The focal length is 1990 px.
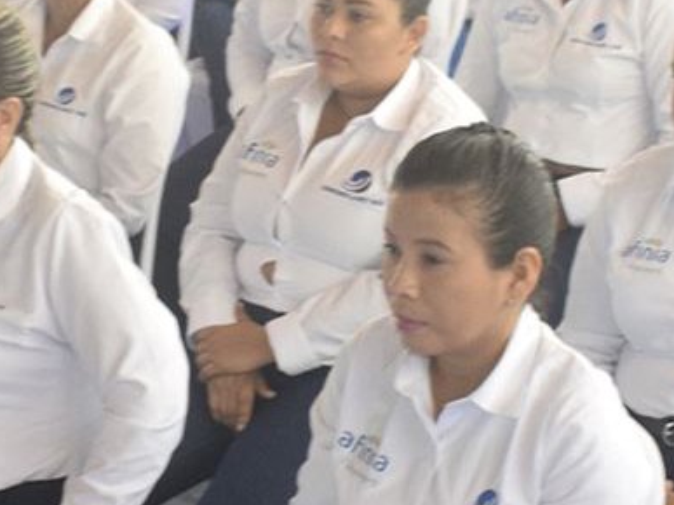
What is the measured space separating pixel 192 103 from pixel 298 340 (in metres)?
1.86

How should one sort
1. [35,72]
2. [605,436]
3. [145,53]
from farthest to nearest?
1. [145,53]
2. [35,72]
3. [605,436]

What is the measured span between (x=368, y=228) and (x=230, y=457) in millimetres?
443

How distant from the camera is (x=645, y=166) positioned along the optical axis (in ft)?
9.25

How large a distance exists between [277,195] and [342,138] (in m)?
0.15

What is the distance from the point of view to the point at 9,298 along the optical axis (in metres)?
2.58

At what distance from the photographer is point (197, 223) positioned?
334 cm

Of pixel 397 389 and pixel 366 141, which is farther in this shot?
pixel 366 141

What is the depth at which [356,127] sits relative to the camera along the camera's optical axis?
316cm

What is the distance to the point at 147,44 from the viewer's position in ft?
11.9

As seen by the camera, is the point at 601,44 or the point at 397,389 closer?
the point at 397,389

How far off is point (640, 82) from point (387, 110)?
0.75 m

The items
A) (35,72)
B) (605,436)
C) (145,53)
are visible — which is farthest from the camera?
(145,53)

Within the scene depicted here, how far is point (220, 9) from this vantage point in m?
5.03

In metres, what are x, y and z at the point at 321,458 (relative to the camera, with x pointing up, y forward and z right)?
(-0.24, 2.33, -0.02)

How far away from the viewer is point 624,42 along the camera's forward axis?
3694 millimetres

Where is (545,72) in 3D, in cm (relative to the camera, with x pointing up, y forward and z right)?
(34, 376, 39)

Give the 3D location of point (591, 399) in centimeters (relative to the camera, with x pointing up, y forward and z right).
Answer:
(-16, 215, 28)

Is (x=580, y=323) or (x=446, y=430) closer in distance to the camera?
(x=446, y=430)

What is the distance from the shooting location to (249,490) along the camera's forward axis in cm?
283

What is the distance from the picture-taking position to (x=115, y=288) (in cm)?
253

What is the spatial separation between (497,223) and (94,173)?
1496mm

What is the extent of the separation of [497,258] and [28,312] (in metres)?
0.68
